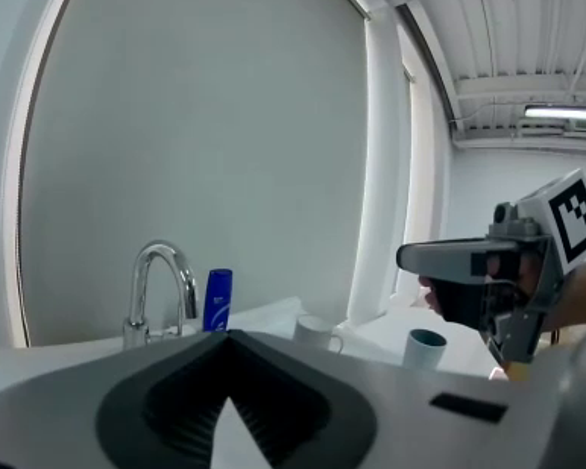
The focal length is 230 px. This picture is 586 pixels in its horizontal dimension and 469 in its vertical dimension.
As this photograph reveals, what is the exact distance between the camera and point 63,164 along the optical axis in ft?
0.978

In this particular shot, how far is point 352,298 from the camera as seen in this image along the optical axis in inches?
57.38

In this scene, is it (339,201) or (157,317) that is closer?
(157,317)

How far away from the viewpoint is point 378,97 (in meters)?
1.331

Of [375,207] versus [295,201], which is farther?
[375,207]

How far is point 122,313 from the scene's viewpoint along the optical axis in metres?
0.437

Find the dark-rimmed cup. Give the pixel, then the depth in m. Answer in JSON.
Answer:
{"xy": [424, 349], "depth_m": 0.402}

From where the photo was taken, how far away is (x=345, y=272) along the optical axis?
132.9cm

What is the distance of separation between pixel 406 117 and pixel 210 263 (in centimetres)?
148.6

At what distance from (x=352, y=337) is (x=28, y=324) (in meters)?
0.793

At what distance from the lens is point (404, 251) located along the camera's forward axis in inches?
8.79

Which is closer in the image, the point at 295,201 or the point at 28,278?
the point at 28,278

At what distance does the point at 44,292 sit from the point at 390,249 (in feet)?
4.962

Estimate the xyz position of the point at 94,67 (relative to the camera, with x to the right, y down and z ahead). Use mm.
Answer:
(-406, -376, 302)

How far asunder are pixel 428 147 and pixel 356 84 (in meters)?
1.323

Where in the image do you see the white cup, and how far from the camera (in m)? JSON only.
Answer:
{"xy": [315, 331], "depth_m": 0.479}

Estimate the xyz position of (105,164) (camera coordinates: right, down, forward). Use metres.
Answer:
(-0.394, -0.153, 0.369)

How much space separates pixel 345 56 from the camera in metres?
1.095

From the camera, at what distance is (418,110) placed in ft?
6.951
